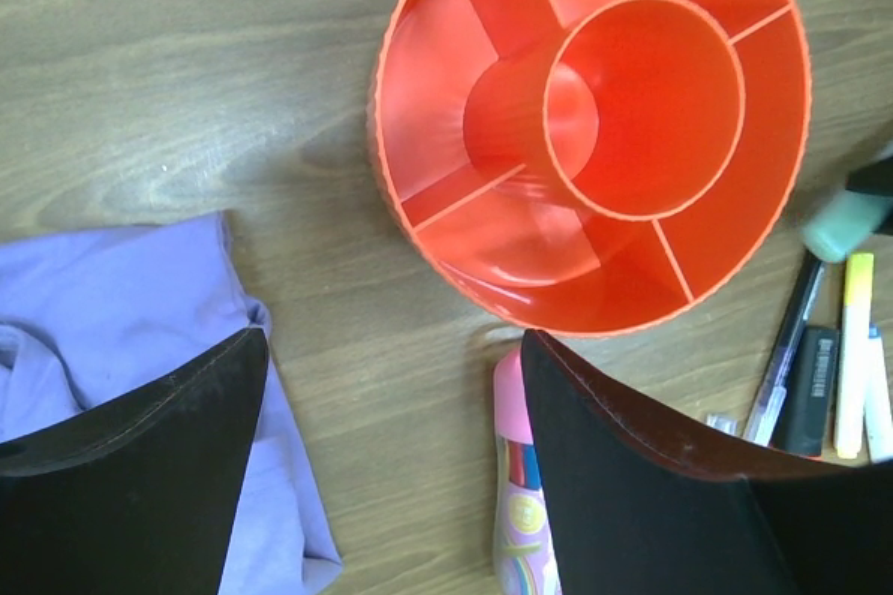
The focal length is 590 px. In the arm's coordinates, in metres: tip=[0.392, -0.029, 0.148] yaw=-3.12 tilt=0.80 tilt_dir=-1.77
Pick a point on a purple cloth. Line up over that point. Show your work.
Purple cloth: at (51, 324)
Going straight down, the gripper lands at: (345, 281)
Gap right in the picture ≈ -0.120 m
Gap up in the picture ≈ -0.011 m
Picture right, in the arm's axes = (cos(yaw), sin(yaw)) = (cos(-3.12), sin(-3.12)) = (-1.000, -0.022)
Picture up, in the arm's axes = (-sin(yaw), cos(yaw)) = (0.022, -1.000)
Move = gap right × picture right + gap up × picture up = -0.120 × (-1.000, -0.022) + (-0.011) × (0.022, -1.000) = (0.120, 0.014) m
New position = tip + move = (0.392, -0.029) + (0.120, 0.014) = (0.512, -0.015) m
Distance to move = √(0.120² + 0.014²) = 0.121 m
Already lined up (within 0.02 m)? 0.121 ≥ 0.02, so no
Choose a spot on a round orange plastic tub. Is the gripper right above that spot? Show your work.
Round orange plastic tub: at (591, 99)
Going straight down, the gripper lands at: (345, 281)
Gap right in the picture ≈ 0.104 m
Gap up in the picture ≈ 0.080 m
Picture right, in the arm's axes = (cos(yaw), sin(yaw)) = (cos(-3.12), sin(-3.12)) = (-1.000, -0.022)
Picture up, in the arm's axes = (-sin(yaw), cos(yaw)) = (0.022, -1.000)
Move = gap right × picture right + gap up × picture up = 0.104 × (-1.000, -0.022) + 0.080 × (0.022, -1.000) = (-0.102, -0.082) m
New position = tip + move = (0.392, -0.029) + (-0.102, -0.082) = (0.290, -0.111) m
Distance to move = √((-0.102)² + (-0.082)²) = 0.131 m
Lined up (within 0.02 m)? 0.131 ≥ 0.02, so no
